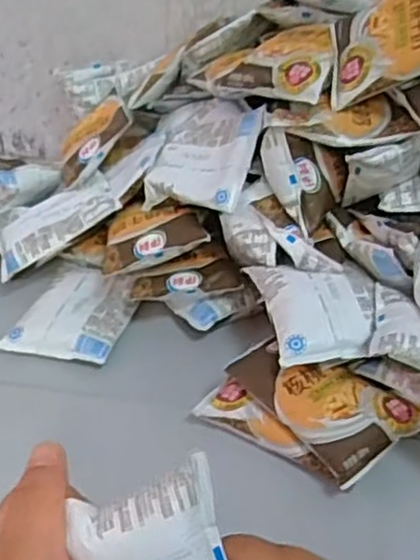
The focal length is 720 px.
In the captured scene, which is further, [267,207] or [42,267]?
[42,267]

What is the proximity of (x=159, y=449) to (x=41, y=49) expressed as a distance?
0.54m

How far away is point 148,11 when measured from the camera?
800mm

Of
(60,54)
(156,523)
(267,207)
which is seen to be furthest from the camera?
(60,54)

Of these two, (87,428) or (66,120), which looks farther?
(66,120)

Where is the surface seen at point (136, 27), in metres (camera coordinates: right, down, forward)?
(-0.082, -0.281, 0.813)

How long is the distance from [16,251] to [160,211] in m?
0.14

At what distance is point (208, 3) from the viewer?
0.78m

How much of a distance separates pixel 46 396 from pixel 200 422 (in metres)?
0.13

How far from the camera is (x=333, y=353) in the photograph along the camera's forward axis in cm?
51.2

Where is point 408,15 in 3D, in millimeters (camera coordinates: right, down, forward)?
(150, -198, 544)

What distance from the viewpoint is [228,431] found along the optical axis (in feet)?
1.72

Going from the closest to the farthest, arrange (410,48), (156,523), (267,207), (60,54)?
(156,523) → (410,48) → (267,207) → (60,54)

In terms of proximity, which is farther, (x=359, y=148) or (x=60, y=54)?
(x=60, y=54)

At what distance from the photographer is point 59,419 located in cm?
55.1

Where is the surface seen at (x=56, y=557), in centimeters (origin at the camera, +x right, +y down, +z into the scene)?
(-6.9, 12.5, 32.4)

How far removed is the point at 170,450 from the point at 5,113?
0.56 meters

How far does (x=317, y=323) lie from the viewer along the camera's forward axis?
51.9cm

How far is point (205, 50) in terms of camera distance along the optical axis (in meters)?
0.68

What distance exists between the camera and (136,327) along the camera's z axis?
2.100 feet

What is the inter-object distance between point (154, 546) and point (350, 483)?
19.3cm

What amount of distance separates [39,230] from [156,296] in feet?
0.47

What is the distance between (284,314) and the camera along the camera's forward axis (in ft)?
1.75
